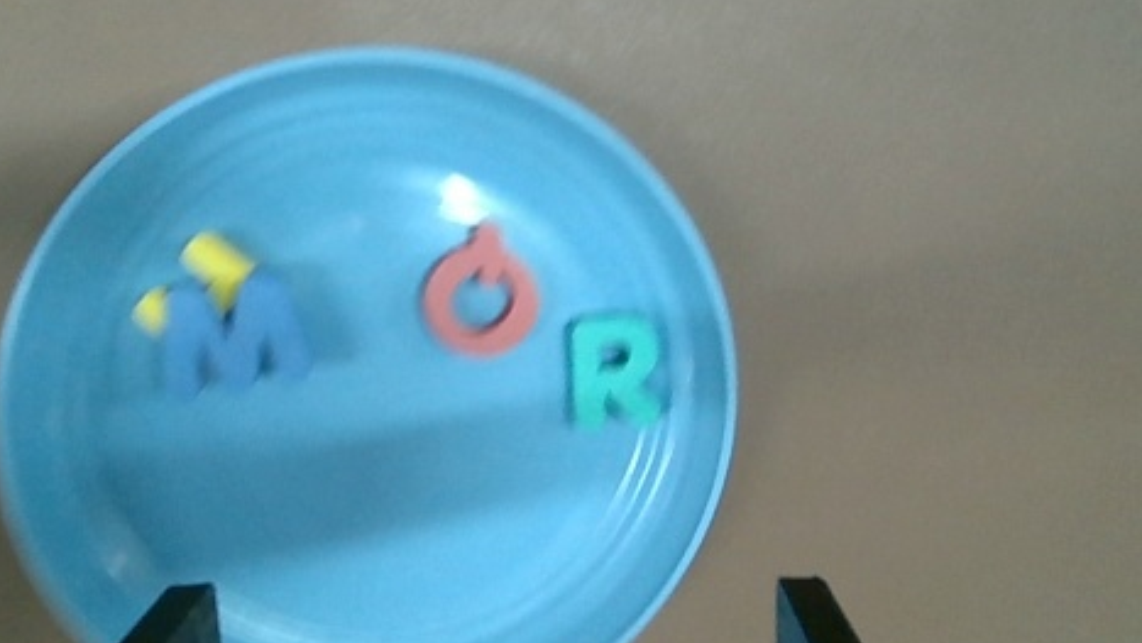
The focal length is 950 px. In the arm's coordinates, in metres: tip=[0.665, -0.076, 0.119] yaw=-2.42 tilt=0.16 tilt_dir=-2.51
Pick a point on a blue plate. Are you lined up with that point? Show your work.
Blue plate: at (419, 402)
Where the gripper would land: (458, 402)
Error right in the image ≈ -0.011 m
Error up in the image ≈ 0.001 m
Image right, in the arm's axes = (cos(yaw), sin(yaw)) = (cos(-2.42), sin(-2.42)) = (-0.751, -0.661)
Image up, in the arm's axes = (-sin(yaw), cos(yaw)) = (0.661, -0.751)
Move = error right × image right + error up × image up = -0.011 × (-0.751, -0.661) + 0.001 × (0.661, -0.751) = (0.009, 0.007) m
Goal = tip + move = (0.665, -0.076) + (0.009, 0.007) = (0.674, -0.069) m
Length of the move = √(0.009² + 0.007²) = 0.011 m
Lined up (within 0.02 m)? 0.011 < 0.02, so yes
